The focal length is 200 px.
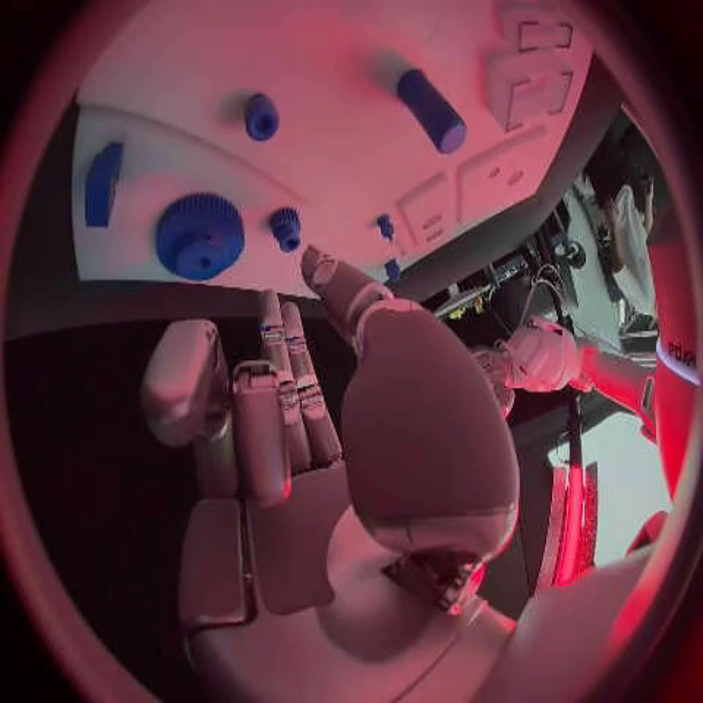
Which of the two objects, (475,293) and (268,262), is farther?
(475,293)

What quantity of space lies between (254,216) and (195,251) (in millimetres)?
47

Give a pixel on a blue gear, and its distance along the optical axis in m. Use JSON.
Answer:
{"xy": [199, 236], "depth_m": 0.091}

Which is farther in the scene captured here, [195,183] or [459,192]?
[459,192]

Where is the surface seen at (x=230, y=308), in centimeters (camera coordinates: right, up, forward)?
(-15.5, 4.5, 23.4)

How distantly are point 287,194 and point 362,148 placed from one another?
0.056 meters

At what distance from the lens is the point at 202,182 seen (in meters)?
0.078

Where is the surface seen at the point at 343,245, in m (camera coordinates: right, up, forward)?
(-0.004, 0.092, 0.204)

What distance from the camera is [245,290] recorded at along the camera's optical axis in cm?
21.4

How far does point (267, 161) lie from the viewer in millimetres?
89

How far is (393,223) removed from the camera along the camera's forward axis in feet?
0.646

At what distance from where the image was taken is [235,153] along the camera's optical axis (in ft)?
0.244

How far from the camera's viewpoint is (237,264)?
0.157 metres

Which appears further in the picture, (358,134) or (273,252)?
(273,252)

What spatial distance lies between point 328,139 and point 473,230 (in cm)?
30.0

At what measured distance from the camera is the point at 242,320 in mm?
272

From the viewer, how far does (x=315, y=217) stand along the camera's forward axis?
0.493ft

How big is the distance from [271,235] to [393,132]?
4.40 inches
